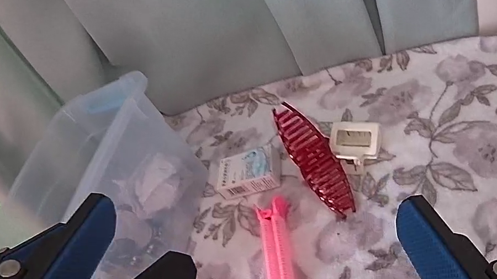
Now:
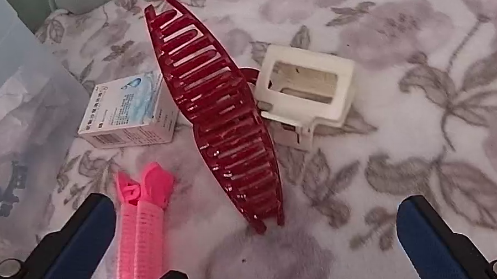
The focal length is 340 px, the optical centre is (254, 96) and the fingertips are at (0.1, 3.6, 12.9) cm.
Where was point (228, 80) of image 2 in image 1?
[317, 141]
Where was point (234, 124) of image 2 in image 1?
[323, 164]
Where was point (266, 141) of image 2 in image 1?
[340, 170]
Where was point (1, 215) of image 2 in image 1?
[151, 255]
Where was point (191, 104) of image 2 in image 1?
[299, 157]
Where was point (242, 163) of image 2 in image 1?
[329, 183]
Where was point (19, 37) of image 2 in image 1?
[164, 131]
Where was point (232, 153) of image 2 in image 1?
[324, 179]
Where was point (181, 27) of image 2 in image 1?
[292, 117]
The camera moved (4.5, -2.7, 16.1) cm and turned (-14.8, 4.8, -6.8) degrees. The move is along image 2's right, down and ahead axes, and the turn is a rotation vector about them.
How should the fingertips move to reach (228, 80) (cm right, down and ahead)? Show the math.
In image 1: (317, 141)
Lens distortion: small
Corrected for the turn = (317, 141) rotated by (14.8, -4.8, 6.8) degrees = (287, 58)
Parallax in x = 287 - 228 = 59 px
Pixels from centre = 287 - 254 = 33 px
Depth = (focal length * move right - pixels from centre * move ahead) / parallax = (340 * 4.5 - 33 * 16.1) / 59 = (1530 - 531.3) / 59 = 998.7 / 59 = 16.9 cm
Right of the camera = (x - centre x) * depth / focal length = (228 - 254) * 16.9 / 340 = -1.3 cm
Down from the camera = (y - centre y) * depth / focal length = (80 - 96) * 16.9 / 340 = -0.8 cm
Offset = (right, down, depth) - fingertips = (-1.3, -0.8, 16.9) - (0.1, 3.6, 12.9) = (-1.4, -4.4, 4.0) cm
Would closing now pinch that exact spot? no
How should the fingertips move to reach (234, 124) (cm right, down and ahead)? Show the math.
In image 1: (323, 164)
Lens distortion: small
Corrected for the turn = (323, 164) rotated by (14.8, -4.8, 6.8) degrees = (290, 81)
Parallax in x = 290 - 234 = 56 px
Pixels from centre = 290 - 254 = 36 px
Depth = (focal length * move right - pixels from centre * move ahead) / parallax = (340 * 4.5 - 36 * 16.1) / 56 = (1530 - 579.6) / 56 = 950.4 / 56 = 17.0 cm
Right of the camera = (x - centre x) * depth / focal length = (234 - 254) * 17.0 / 340 = -1.0 cm
Down from the camera = (y - centre y) * depth / focal length = (124 - 96) * 17.0 / 340 = 1.4 cm
Offset = (right, down, depth) - fingertips = (-1.0, 1.4, 17.0) - (0.1, 3.6, 12.9) = (-1.1, -2.2, 4.1) cm
Would closing now pinch that exact spot? no
